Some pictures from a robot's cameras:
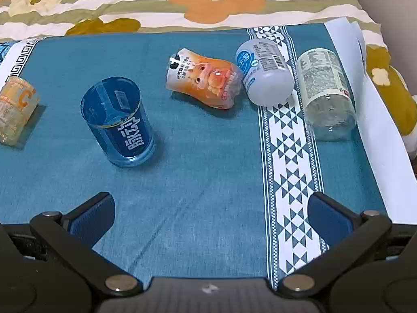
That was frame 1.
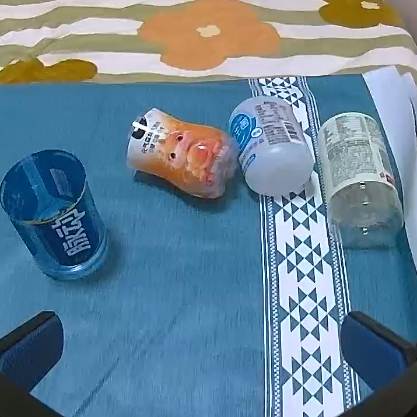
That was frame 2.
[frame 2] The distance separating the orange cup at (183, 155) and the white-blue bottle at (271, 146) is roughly 7 cm.
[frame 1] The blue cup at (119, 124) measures 6 cm across.
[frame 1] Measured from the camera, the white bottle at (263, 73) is 35 cm away.
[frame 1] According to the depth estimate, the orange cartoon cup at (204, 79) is 36 cm from the camera.
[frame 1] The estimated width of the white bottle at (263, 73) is 6 cm.
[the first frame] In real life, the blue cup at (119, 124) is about 10 cm long.
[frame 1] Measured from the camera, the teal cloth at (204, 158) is 35 cm away.
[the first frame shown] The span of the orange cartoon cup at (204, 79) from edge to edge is 5 cm.
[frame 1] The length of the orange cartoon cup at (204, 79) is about 9 cm.
